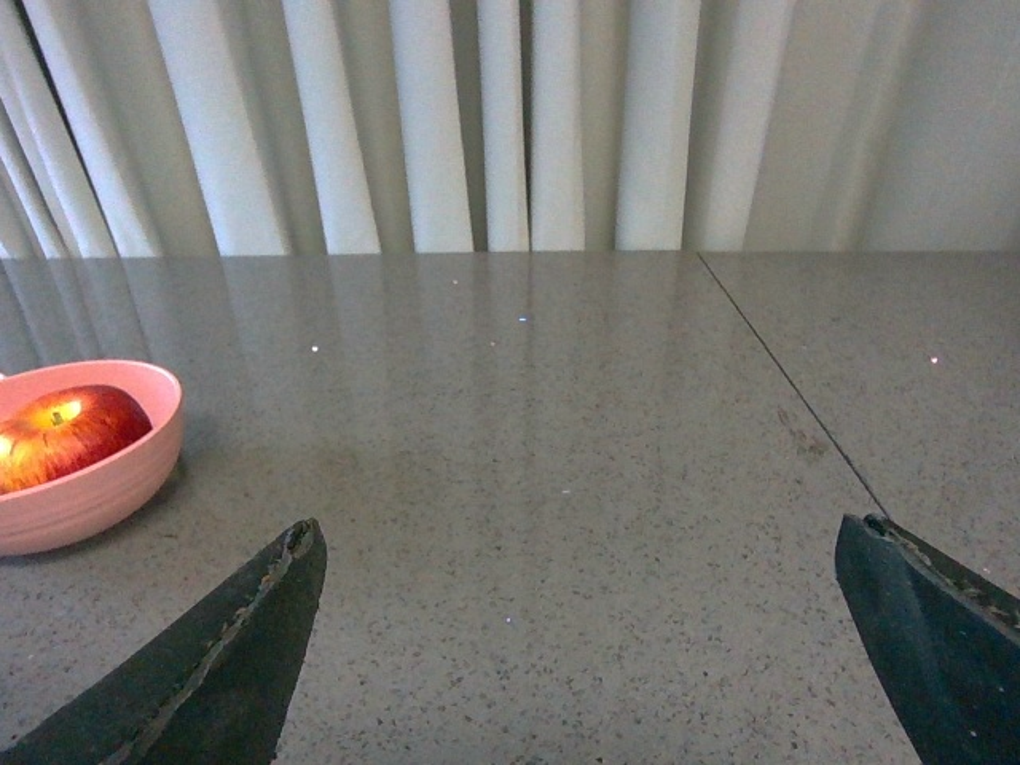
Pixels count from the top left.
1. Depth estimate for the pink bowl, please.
roughly 0.287 meters
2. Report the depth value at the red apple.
roughly 0.312 meters
